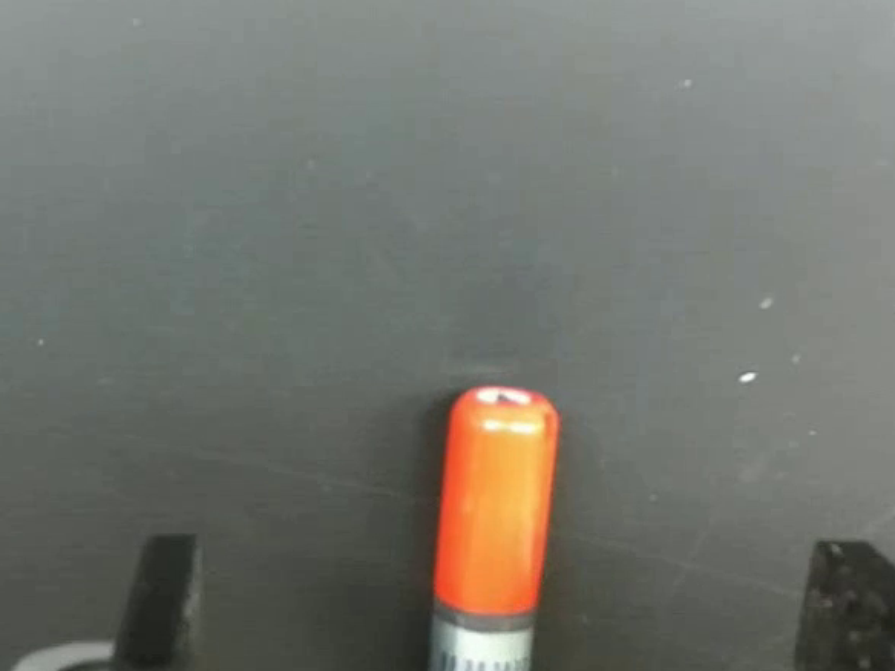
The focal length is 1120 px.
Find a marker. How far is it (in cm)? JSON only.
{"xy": [500, 452], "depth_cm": 18.4}
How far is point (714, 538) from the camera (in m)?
0.205
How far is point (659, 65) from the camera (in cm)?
18.1
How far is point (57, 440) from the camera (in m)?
0.200
